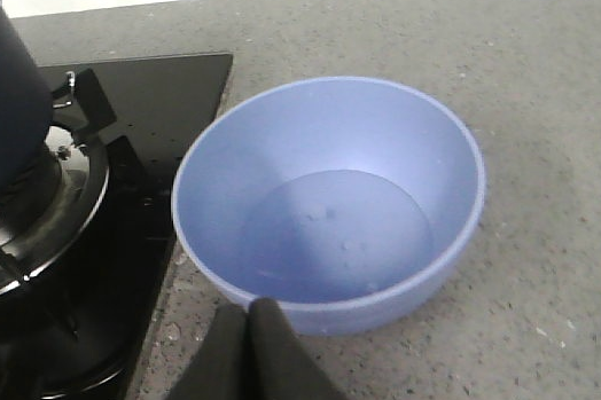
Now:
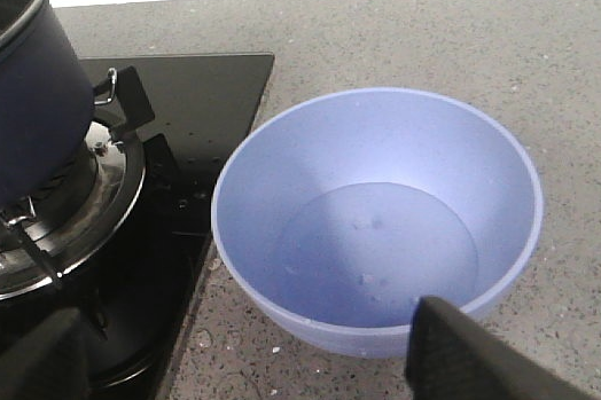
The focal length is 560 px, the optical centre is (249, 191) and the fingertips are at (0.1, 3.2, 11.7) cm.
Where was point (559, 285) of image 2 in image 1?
[510, 259]
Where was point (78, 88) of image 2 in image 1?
[35, 92]
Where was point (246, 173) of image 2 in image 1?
[205, 166]
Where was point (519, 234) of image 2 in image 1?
[465, 209]
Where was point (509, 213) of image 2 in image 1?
[457, 191]
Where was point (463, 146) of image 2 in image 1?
[413, 129]
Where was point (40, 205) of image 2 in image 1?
[4, 210]
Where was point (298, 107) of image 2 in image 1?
[253, 99]
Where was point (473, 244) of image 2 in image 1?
[426, 223]
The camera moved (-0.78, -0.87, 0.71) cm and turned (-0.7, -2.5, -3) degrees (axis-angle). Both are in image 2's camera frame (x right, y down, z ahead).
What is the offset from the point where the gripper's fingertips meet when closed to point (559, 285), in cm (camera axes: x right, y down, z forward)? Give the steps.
Match in image 1: (510, 259)
Lens distortion: small
With the camera's turn undone = (510, 259) rotated by (0.7, 2.5, 3) degrees = (536, 268)
Disparity in x = 536 - 559 = -23 px
Pixels from centre = 536 - 249 = 287 px
Depth = (focal length * move right - pixels from centre * move ahead) / disparity = (560 * (-0.78) - 287 * 0.71) / (-23) = (-436.8 - 203.77) / (-23) = -640.57 / (-23) = 27.9 cm
Right of the camera ~ 15.2 cm
Down from the camera ~ 4.7 cm
From the fingertips = (right, down, depth) - fingertips = (15.2, 4.7, 27.9) - (0.1, 3.2, 11.7) = (15.1, 1.5, 16.2) cm
Between the fingers? no
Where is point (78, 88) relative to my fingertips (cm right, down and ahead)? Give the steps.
Match in image 1: (35, 92)
Lens distortion: small
With the camera's turn undone = (35, 92) rotated by (0.7, 2.5, 3) degrees = (68, 76)
Disparity in y = 76 - 88 = -12 px
Pixels from centre = 76 - 191 = -115 px
Depth = (focal length * move down - pixels from centre * move ahead) / disparity = (560 * (-0.87) - (-115) * 0.71) / (-12) = (-487.2 - (-81.65)) / (-12) = -405.55 / (-12) = 33.8 cm
Right of the camera = (x - centre x) * depth / focal length = (78 - 249) * 33.8 / 560 = -10.3 cm
Down from the camera = (y - centre y) * depth / focal length = (88 - 191) * 33.8 / 560 = -6.2 cm
From the fingertips = (right, down, depth) - fingertips = (-10.3, -6.2, 33.8) - (0.1, 3.2, 11.7) = (-10.4, -9.4, 22.1) cm
Between the fingers? no
